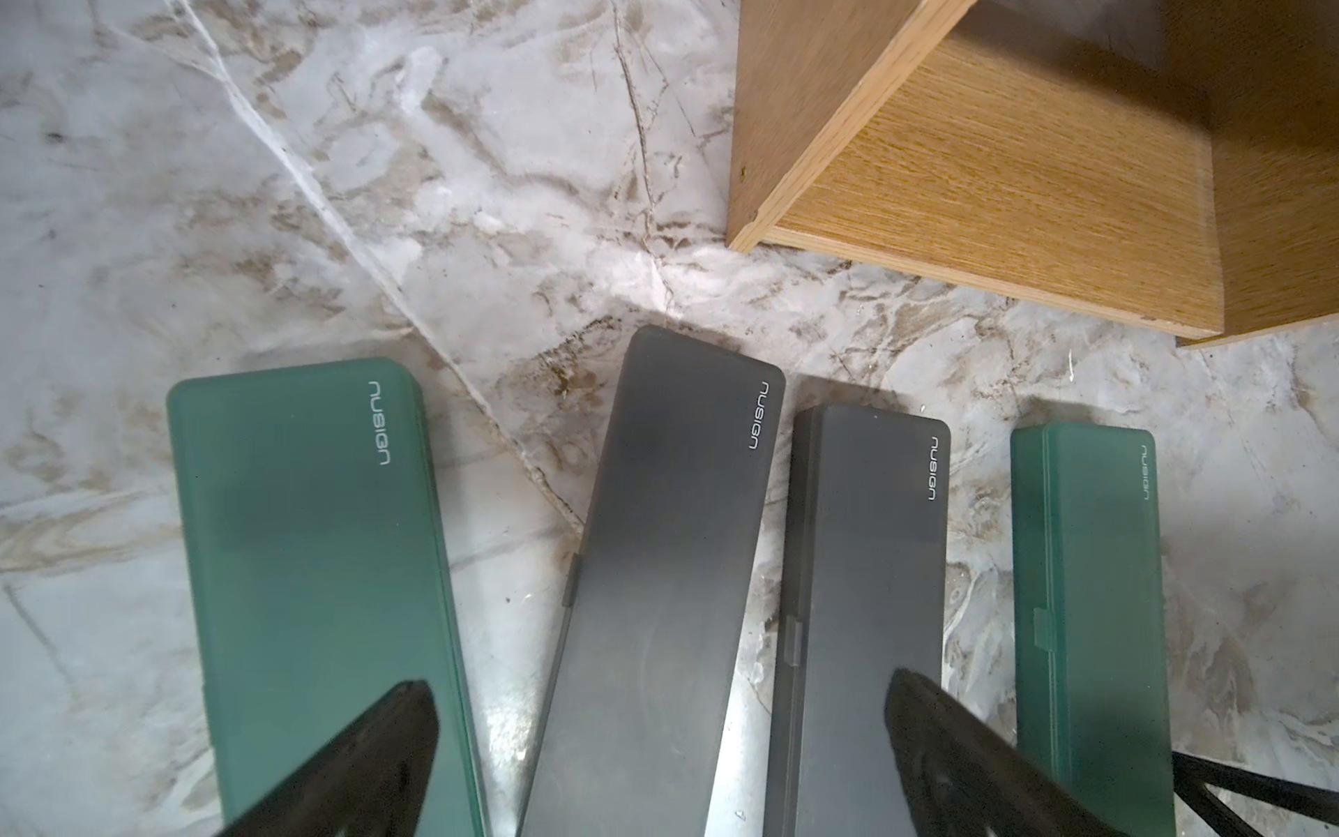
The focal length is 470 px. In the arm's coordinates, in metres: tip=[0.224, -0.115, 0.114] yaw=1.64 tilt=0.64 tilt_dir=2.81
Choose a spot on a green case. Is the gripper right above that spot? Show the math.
Green case: at (300, 448)
Going straight down, the gripper lands at: (600, 607)
Gap right in the picture ≈ -0.099 m
Gap up in the picture ≈ 0.054 m
Picture right, in the arm's axes = (cos(yaw), sin(yaw)) = (cos(1.64), sin(1.64)) = (-0.069, 0.998)
Picture up, in the arm's axes = (-sin(yaw), cos(yaw)) = (-0.998, -0.069)
Move = gap right × picture right + gap up × picture up = -0.099 × (-0.069, 0.998) + 0.054 × (-0.998, -0.069) = (-0.047, -0.103) m
New position = tip + move = (0.224, -0.115) + (-0.047, -0.103) = (0.177, -0.218) m
Length of the move = √((-0.047)² + (-0.103)²) = 0.113 m
Lined up (within 0.02 m)? 0.113 ≥ 0.02, so no
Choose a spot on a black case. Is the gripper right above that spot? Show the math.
Black case: at (867, 513)
Going straight down, the gripper lands at: (600, 607)
Gap right in the picture ≈ 0.115 m
Gap up in the picture ≈ 0.030 m
Picture right, in the arm's axes = (cos(yaw), sin(yaw)) = (cos(1.64), sin(1.64)) = (-0.069, 0.998)
Picture up, in the arm's axes = (-sin(yaw), cos(yaw)) = (-0.998, -0.069)
Move = gap right × picture right + gap up × picture up = 0.115 × (-0.069, 0.998) + 0.030 × (-0.998, -0.069) = (-0.038, 0.113) m
New position = tip + move = (0.224, -0.115) + (-0.038, 0.113) = (0.186, -0.002) m
Length of the move = √((-0.038)² + 0.113²) = 0.119 m
Lined up (within 0.02 m)? 0.119 ≥ 0.02, so no
